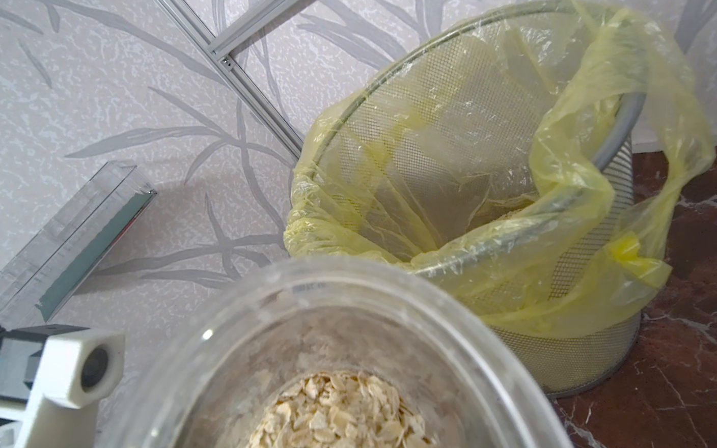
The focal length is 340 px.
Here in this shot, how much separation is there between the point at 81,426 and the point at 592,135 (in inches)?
11.63

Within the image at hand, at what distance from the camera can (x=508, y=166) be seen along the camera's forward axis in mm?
431

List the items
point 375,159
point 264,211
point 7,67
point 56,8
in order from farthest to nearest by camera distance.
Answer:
point 264,211 → point 56,8 → point 7,67 → point 375,159

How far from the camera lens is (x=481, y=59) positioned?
1.126 ft

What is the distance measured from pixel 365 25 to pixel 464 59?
9.71 inches

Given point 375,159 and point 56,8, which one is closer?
point 375,159

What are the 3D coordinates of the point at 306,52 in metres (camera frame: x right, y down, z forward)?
(-0.098, -0.298, 0.624)

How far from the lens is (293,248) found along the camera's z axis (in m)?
0.277

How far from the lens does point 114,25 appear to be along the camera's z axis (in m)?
0.581

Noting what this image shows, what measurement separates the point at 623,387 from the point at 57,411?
0.449m

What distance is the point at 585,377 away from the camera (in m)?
0.347

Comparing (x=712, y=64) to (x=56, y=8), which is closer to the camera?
(x=712, y=64)

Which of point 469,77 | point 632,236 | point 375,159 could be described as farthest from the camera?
point 375,159

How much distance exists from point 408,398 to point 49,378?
0.546ft

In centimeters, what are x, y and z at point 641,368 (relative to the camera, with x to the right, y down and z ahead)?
(27.0, 12.8, 35.7)

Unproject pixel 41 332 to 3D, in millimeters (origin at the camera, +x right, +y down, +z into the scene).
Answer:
(-156, 50, 158)

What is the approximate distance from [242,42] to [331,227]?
0.514 meters

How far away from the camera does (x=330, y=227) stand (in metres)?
0.283

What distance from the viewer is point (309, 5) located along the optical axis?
544mm

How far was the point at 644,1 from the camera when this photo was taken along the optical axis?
0.385 meters

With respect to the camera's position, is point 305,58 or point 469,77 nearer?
point 469,77

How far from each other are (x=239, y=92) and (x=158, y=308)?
46.4 centimetres

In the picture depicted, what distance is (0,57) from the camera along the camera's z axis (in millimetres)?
475
